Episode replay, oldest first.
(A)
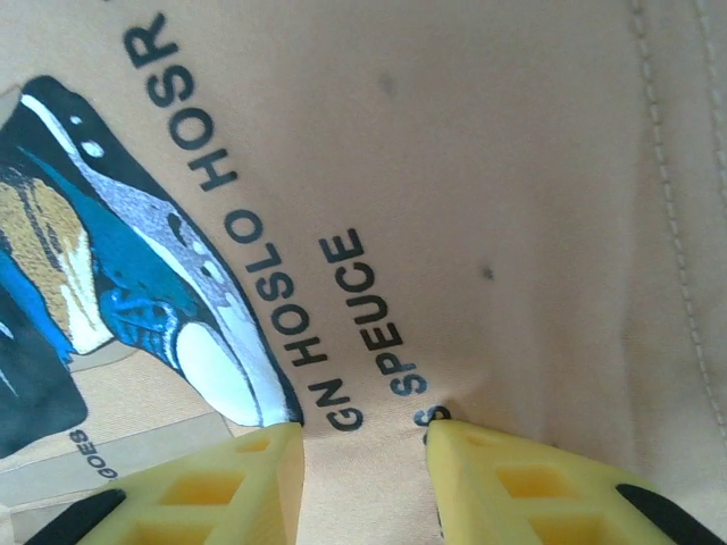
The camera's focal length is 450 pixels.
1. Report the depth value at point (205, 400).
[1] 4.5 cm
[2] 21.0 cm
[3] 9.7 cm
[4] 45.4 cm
3
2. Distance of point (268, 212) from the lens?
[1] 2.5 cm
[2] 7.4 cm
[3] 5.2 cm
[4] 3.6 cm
2
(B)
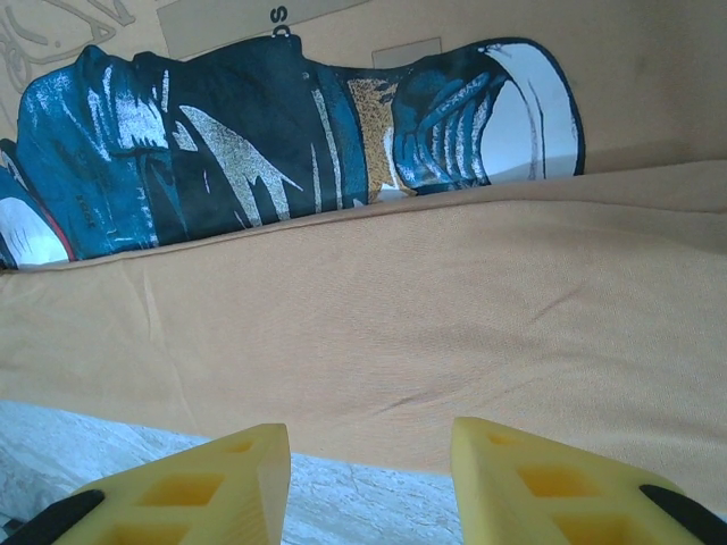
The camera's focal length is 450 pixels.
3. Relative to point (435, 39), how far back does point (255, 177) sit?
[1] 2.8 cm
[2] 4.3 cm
2
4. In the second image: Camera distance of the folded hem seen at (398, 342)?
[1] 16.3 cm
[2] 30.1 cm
1
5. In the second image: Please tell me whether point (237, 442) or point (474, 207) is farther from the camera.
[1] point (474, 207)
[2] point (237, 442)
1
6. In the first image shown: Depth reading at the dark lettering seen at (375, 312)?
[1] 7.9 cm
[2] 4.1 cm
1
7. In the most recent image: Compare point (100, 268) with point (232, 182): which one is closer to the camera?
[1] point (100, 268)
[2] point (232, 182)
2
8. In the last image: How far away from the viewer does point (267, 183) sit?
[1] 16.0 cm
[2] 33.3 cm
1
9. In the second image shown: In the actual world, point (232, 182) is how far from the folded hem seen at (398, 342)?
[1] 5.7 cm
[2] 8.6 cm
2
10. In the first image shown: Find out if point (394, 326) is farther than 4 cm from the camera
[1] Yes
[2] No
1
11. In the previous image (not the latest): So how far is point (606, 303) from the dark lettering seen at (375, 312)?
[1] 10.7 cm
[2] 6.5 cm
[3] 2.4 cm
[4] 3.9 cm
4
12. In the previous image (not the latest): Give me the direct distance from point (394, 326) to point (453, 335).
1.1 cm.
